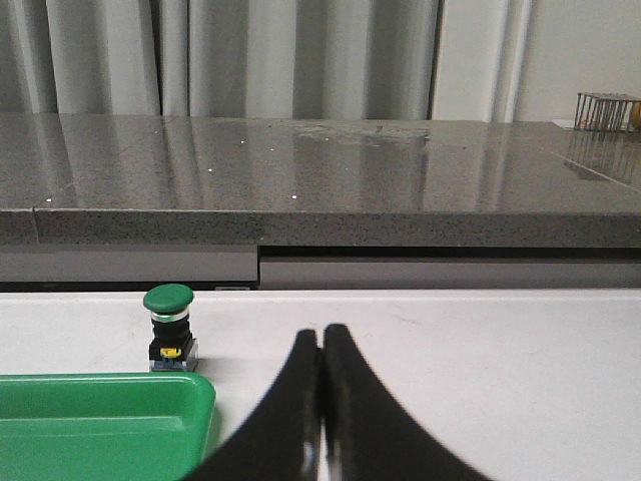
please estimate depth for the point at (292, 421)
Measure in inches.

3.0 in

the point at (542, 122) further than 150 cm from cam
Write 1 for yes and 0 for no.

0

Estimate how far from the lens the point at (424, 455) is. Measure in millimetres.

65 mm

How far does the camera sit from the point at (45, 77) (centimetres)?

110.3 cm

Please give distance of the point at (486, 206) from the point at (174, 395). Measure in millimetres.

376 mm

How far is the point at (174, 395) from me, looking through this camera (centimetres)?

37.8 cm

